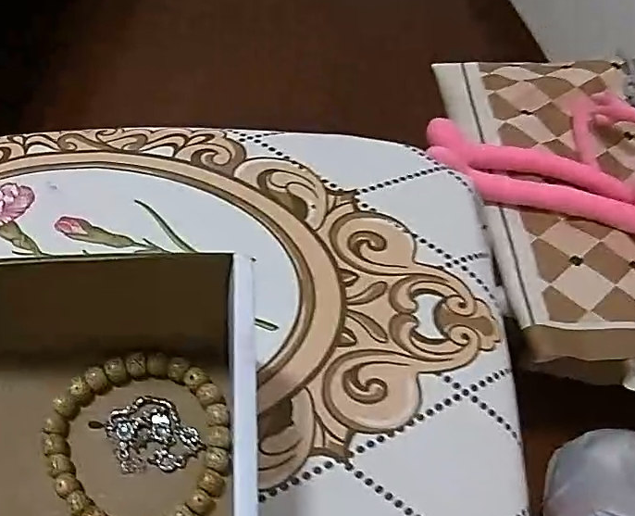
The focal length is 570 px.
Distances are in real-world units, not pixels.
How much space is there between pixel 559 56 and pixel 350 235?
3.455 feet

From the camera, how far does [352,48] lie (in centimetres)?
117.7

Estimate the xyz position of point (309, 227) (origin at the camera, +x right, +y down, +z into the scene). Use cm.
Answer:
(-0.4, -1.5, 27.8)

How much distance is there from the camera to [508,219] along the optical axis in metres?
0.64

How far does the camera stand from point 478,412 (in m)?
0.23

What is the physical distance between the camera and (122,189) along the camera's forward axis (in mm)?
280

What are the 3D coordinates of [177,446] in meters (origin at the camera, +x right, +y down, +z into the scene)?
(-0.053, 0.071, 0.204)

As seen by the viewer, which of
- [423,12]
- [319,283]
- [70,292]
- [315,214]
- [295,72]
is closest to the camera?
[70,292]

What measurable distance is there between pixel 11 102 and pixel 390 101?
0.72 m

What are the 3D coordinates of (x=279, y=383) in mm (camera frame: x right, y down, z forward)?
(-16, 51, 228)

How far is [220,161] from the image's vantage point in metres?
0.30

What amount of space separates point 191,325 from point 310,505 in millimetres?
82

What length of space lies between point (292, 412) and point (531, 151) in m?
0.56

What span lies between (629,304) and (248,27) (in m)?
0.95

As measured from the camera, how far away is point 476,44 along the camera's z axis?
1.28m

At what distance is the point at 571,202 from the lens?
2.091ft

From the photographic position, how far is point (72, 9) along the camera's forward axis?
119.5cm

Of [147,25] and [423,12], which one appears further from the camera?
[423,12]

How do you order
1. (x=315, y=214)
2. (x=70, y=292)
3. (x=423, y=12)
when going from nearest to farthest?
(x=70, y=292)
(x=315, y=214)
(x=423, y=12)

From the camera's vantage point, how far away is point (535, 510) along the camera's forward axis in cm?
63.8

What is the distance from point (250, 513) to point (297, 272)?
0.14m

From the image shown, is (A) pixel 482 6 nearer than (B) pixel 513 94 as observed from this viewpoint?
No

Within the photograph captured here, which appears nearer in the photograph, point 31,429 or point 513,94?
point 31,429
